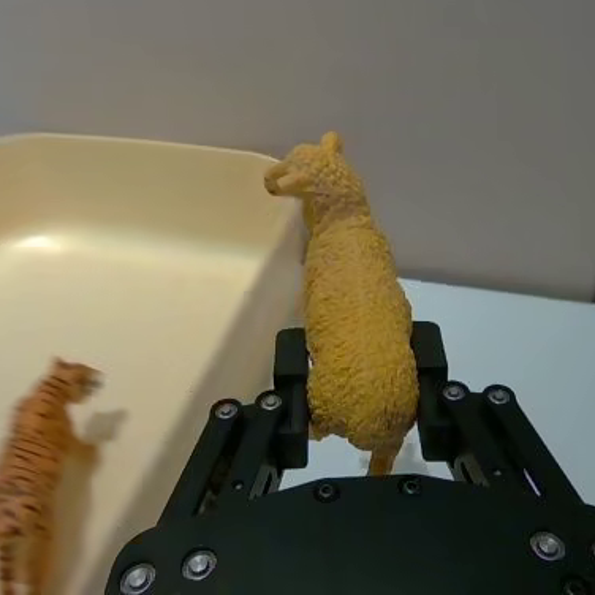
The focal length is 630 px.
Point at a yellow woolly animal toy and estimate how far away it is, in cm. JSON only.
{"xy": [353, 295], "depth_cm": 16.4}
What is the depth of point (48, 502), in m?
0.257
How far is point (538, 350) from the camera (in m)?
0.348
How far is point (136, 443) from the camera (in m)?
0.318
